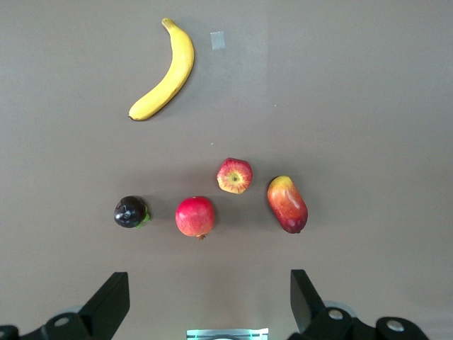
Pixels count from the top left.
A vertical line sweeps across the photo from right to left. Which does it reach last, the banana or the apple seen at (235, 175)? the banana
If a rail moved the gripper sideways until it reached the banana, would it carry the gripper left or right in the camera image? left
